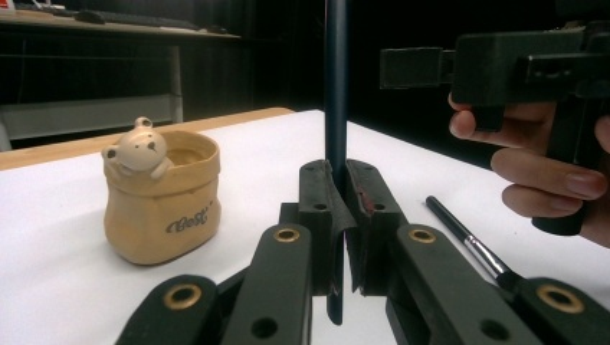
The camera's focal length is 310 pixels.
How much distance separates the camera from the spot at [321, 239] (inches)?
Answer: About 3.0 inches
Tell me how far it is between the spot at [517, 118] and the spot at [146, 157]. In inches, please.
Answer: About 9.2 inches
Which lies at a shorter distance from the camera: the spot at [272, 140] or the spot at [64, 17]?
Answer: The spot at [272, 140]
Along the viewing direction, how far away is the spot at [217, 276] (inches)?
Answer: About 8.9 inches
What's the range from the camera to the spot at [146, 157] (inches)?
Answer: About 7.2 inches
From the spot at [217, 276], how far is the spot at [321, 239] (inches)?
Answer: About 6.9 inches
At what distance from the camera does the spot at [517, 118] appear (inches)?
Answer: About 7.9 inches
